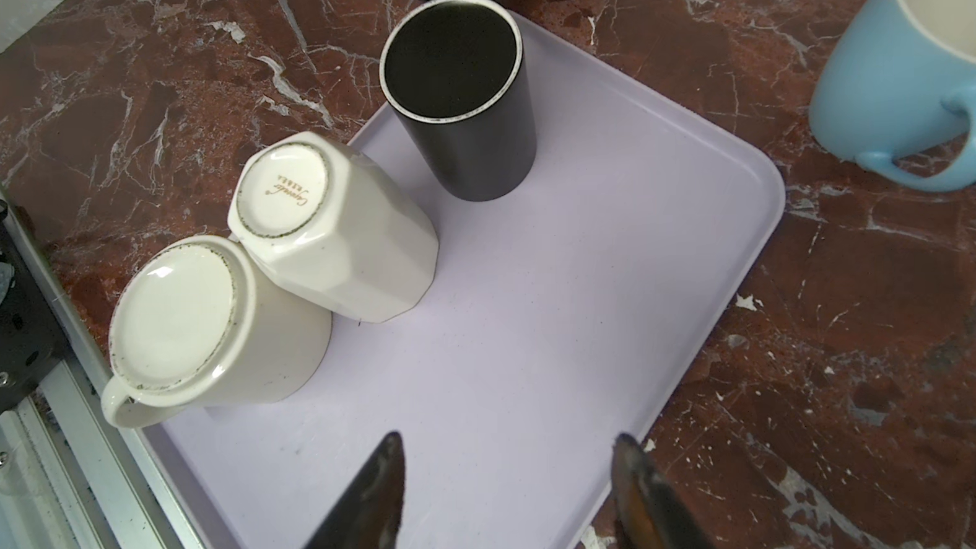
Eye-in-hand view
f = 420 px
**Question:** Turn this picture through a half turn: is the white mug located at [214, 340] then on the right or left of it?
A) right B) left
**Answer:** A

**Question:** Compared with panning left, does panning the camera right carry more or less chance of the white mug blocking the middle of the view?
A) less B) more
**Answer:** A

